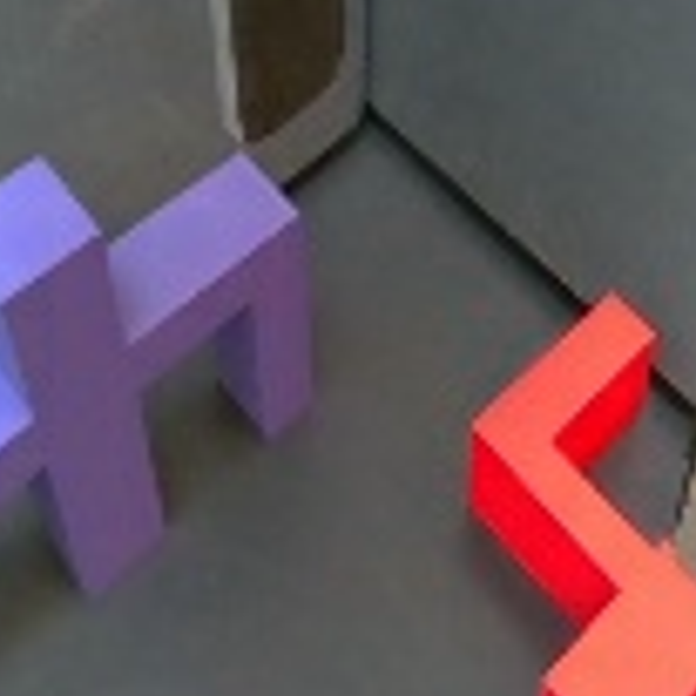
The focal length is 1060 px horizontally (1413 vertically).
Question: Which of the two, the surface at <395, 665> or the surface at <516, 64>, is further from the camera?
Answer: surface at <516, 64>

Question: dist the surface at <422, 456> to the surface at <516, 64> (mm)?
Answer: 127

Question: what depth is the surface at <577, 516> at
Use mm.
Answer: 313

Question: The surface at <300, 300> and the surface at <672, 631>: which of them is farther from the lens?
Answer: surface at <300, 300>

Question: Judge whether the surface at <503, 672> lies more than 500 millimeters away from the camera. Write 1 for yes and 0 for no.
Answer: 0

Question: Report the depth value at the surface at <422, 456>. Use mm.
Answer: 366

